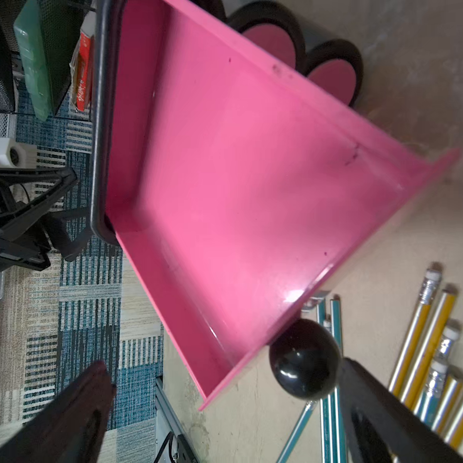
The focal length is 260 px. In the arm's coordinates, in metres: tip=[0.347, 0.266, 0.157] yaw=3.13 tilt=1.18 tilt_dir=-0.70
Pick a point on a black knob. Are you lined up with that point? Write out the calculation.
Black knob: at (304, 361)
Spot straight below the gripper: (287, 365)
Offset right in the image ≈ 0.006 m
Offset up in the image ≈ 0.003 m
Image right, in the arm's axes = (cos(yaw), sin(yaw)) = (cos(3.13), sin(3.13)) = (-1.000, 0.012)
Image up, in the arm's axes = (-sin(yaw), cos(yaw)) = (-0.012, -1.000)
Move = offset right × image right + offset up × image up = 0.006 × (-1.000, 0.012) + 0.003 × (-0.012, -1.000) = (-0.006, -0.003) m
Goal = tip + move = (0.347, 0.266) + (-0.006, -0.003) = (0.341, 0.263) m
Length of the move = √((-0.006)² + (-0.003)²) = 0.007 m
Lined up (within 0.02 m)? 0.007 < 0.02, so yes
